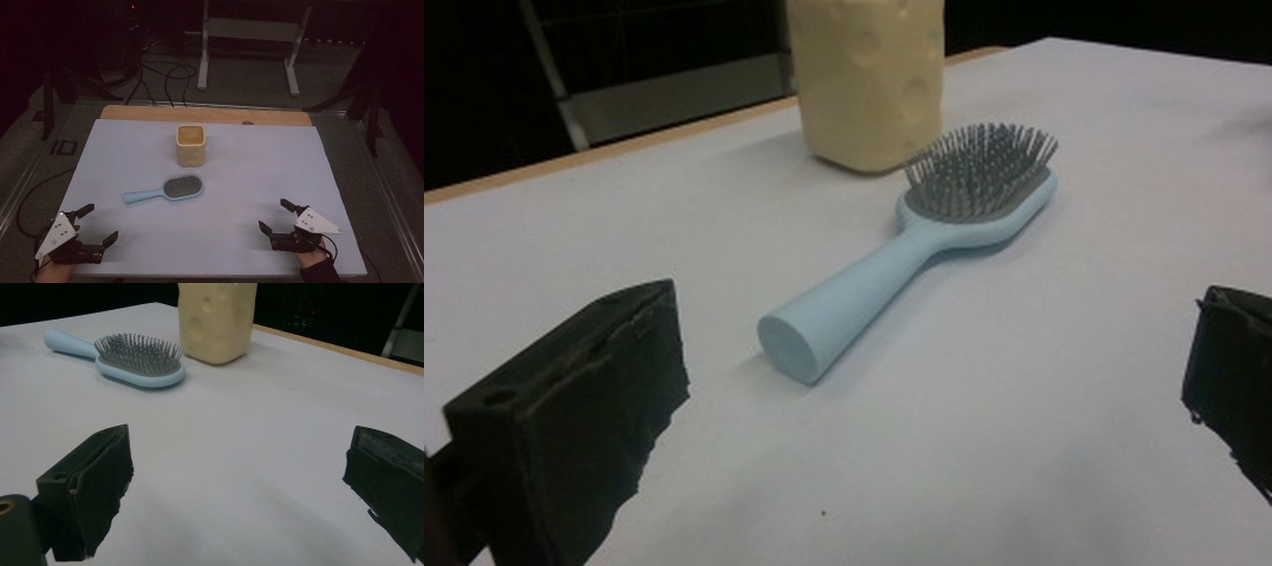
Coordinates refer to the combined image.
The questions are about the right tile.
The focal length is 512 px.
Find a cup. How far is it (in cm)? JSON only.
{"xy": [866, 76], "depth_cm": 31.1}
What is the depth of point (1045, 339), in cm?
21.4
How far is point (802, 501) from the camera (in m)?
0.158
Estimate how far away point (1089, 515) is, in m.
0.151
